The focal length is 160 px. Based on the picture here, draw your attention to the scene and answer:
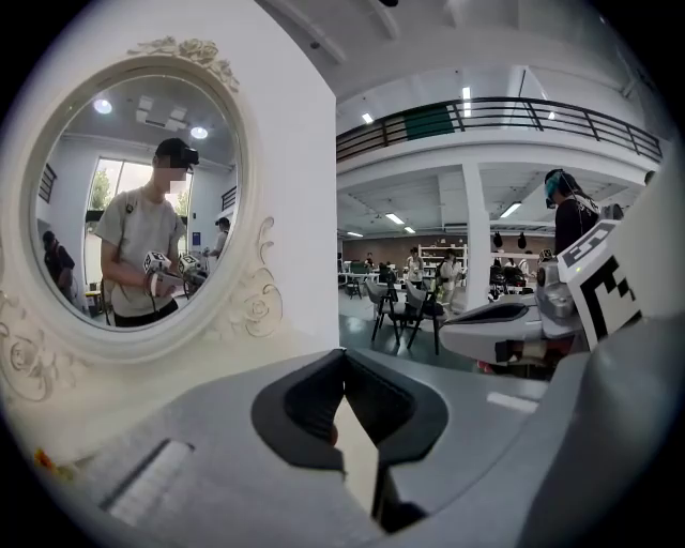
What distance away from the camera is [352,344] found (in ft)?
6.286

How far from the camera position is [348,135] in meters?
2.693

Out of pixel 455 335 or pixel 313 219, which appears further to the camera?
pixel 313 219

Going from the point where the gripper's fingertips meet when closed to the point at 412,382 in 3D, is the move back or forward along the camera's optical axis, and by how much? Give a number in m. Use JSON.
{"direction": "back", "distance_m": 0.046}

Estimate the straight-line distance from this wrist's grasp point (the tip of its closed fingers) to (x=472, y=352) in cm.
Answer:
10.8

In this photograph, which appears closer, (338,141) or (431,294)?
(431,294)

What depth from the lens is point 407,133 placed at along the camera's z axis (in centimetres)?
206.8

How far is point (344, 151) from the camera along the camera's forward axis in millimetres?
2786

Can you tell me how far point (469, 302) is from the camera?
70.70 inches

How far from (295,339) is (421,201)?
13.534 ft

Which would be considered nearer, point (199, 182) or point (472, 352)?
point (472, 352)

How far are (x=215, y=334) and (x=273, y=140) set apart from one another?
522mm

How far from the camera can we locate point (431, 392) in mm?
55

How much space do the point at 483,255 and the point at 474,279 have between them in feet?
1.091

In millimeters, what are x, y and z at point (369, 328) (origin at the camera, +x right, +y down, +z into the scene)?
(451, 873, 2403)

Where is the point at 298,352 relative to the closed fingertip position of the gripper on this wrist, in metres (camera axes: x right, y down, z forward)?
(-0.145, 0.208, 0.370)

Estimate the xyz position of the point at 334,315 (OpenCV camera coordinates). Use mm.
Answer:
(-27, 193, 702)

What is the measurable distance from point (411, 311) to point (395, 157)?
7.447ft

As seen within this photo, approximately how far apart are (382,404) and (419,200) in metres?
4.255

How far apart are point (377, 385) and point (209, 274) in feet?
1.160

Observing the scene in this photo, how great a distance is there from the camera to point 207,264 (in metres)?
0.277

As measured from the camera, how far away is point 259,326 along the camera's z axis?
1.185 ft

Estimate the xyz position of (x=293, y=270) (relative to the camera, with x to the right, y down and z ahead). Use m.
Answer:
(-0.145, -0.005, 0.489)

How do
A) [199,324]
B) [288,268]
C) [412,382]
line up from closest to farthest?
1. [412,382]
2. [199,324]
3. [288,268]

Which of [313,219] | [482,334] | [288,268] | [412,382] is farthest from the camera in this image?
[313,219]

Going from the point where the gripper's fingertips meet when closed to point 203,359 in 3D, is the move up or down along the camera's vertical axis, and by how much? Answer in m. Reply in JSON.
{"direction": "down", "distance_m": 0.125}

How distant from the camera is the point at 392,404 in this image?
6.3 cm
